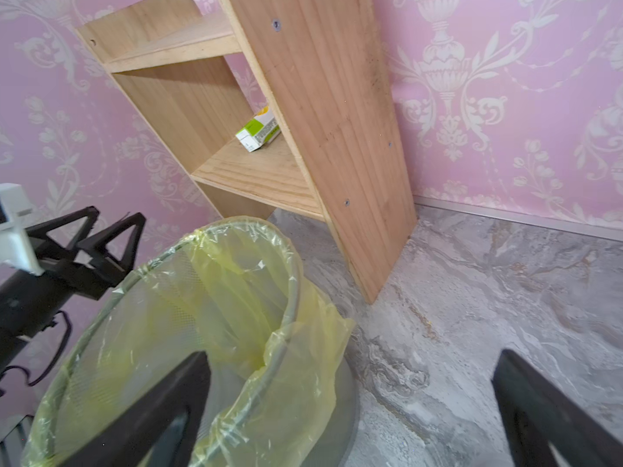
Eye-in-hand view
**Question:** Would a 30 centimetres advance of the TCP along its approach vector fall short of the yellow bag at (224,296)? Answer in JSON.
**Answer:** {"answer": false}

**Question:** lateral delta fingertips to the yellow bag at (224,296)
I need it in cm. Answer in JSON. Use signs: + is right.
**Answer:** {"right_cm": -16.2}

